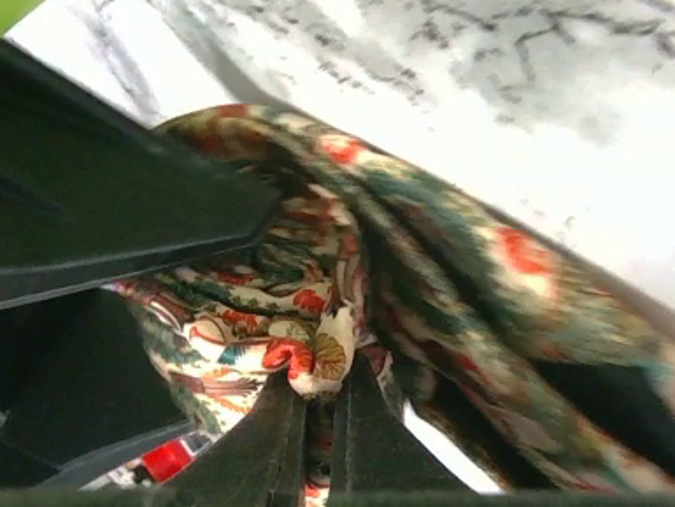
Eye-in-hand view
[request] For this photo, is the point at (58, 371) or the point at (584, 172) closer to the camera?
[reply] point at (584, 172)
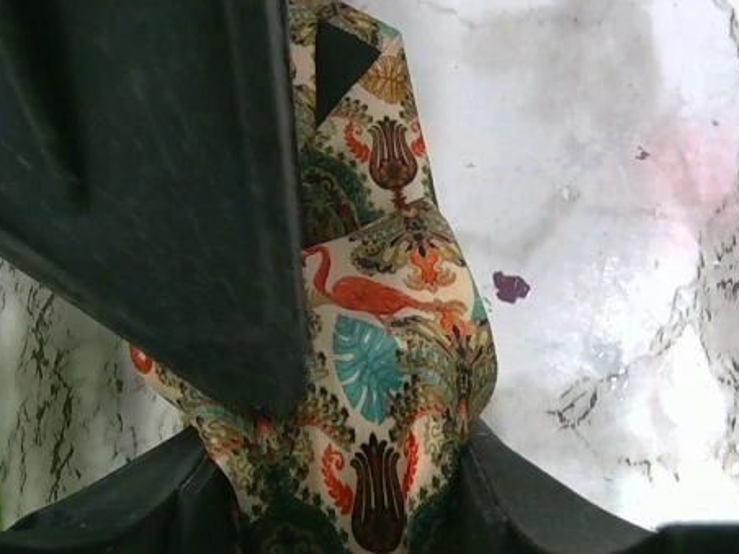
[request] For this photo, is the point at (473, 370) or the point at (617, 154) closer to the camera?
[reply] point at (473, 370)
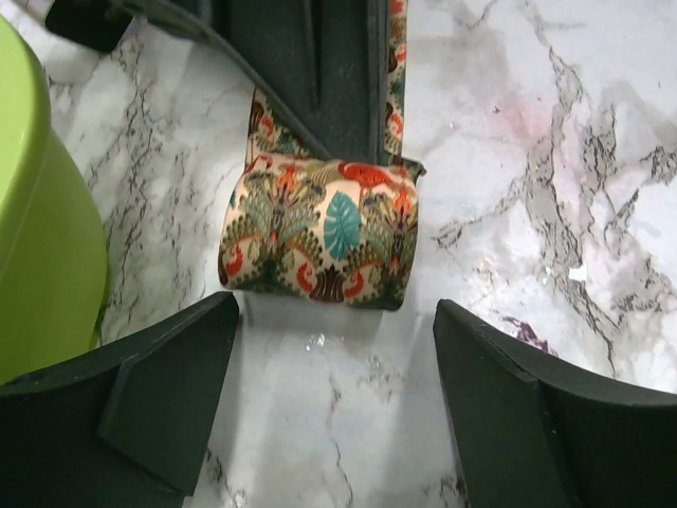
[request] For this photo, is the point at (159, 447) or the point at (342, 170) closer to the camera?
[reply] point at (159, 447)
